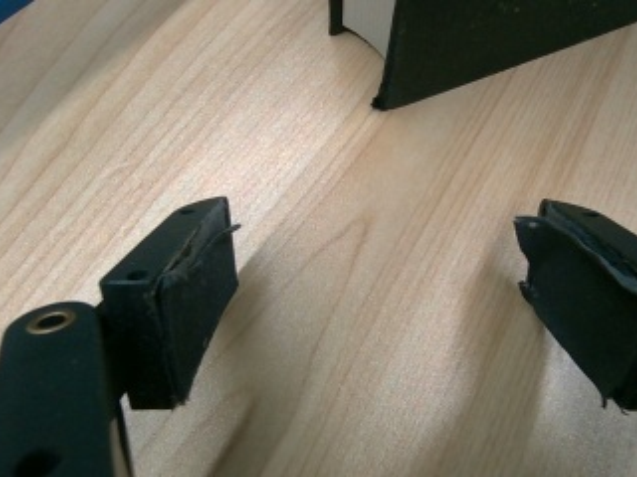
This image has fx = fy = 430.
Looking at point (34, 54) and point (598, 396), the one further back is point (34, 54).
From the lens, point (516, 408) is about 9.2 centimeters away.
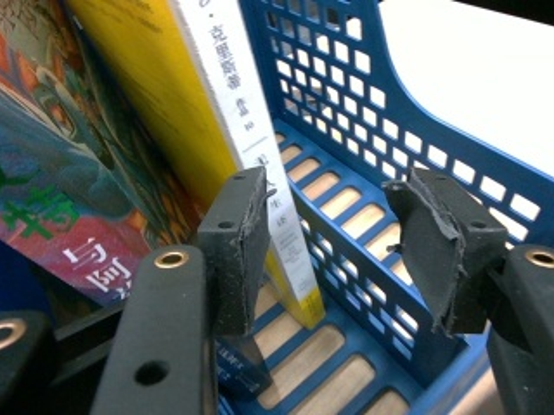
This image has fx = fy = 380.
Looking at point (257, 149) and point (355, 229), the one further back is point (355, 229).
From the lens, point (158, 272) is about 7.0 centimeters away.
